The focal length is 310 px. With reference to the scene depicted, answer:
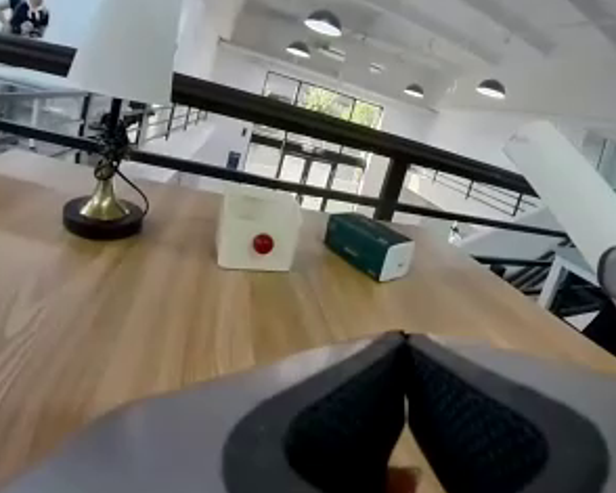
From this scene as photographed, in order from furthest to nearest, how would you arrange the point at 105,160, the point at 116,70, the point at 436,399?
the point at 105,160
the point at 116,70
the point at 436,399

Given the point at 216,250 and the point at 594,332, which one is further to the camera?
the point at 594,332

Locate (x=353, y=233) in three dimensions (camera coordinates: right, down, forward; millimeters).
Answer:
(83, -22, 593)

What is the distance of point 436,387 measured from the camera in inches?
3.51

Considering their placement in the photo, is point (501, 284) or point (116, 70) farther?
point (501, 284)

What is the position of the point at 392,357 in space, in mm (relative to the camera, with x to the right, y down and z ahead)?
(26, 38, 102)

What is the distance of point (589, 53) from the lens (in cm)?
304.9

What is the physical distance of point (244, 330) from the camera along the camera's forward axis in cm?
38.6

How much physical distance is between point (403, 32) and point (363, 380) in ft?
21.038

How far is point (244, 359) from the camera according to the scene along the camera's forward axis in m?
0.343

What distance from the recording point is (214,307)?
41.3cm

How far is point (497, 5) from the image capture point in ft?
10.478

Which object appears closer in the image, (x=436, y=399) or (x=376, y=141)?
(x=436, y=399)

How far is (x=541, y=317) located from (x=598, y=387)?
2.028 ft

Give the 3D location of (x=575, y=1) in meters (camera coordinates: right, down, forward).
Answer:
(3.341, -3.125, 2.321)

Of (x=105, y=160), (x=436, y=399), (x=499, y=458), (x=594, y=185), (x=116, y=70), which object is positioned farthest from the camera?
(x=105, y=160)

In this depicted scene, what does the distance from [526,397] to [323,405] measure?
49 mm

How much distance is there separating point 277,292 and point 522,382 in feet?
1.372

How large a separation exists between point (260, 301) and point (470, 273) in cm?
50.2

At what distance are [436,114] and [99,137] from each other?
6809mm

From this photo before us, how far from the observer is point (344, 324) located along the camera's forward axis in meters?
0.435

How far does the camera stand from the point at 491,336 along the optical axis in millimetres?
453

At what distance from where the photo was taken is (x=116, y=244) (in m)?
0.478
